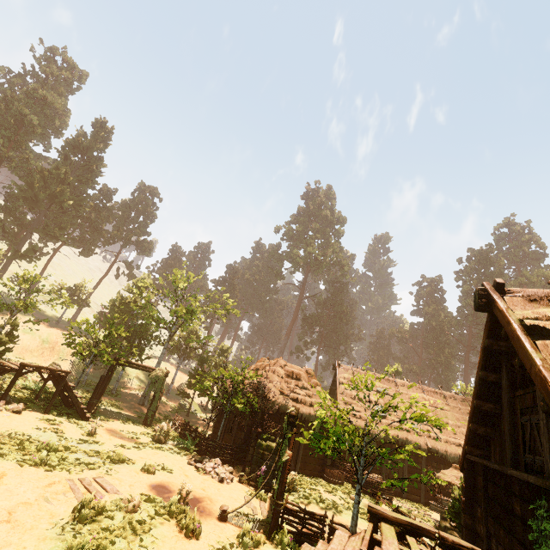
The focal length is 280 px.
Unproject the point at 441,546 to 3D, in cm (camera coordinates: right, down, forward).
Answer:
(292, 477, 484)

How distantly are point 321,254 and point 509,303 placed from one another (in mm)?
53843

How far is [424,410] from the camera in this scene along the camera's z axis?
6801 millimetres

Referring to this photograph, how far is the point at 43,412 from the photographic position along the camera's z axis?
534 inches

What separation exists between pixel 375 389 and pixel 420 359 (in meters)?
42.3

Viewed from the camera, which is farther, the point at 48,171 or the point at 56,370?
the point at 48,171

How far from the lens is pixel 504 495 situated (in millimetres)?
6105

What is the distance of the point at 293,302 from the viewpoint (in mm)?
76125

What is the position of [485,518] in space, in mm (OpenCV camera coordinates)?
(5298, 6119, 6906)

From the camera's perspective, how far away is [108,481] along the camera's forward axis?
29.2ft

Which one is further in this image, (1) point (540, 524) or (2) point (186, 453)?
(2) point (186, 453)

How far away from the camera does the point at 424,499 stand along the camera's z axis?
1784cm

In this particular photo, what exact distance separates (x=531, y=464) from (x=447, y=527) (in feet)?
34.7

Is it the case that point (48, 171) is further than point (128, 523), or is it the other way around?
point (48, 171)

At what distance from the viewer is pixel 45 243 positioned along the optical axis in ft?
149

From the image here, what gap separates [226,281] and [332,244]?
2495 centimetres

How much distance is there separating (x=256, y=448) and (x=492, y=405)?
33.2 feet

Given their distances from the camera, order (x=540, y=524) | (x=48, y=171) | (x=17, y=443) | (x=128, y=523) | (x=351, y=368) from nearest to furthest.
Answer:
(x=540, y=524)
(x=128, y=523)
(x=17, y=443)
(x=351, y=368)
(x=48, y=171)

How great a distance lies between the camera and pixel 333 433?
7.23m

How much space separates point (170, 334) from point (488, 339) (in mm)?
26182

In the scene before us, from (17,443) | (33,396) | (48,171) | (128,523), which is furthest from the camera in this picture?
(48,171)

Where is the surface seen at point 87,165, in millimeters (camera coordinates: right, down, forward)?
(-30065, -17544, 44031)

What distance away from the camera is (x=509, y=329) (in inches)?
229
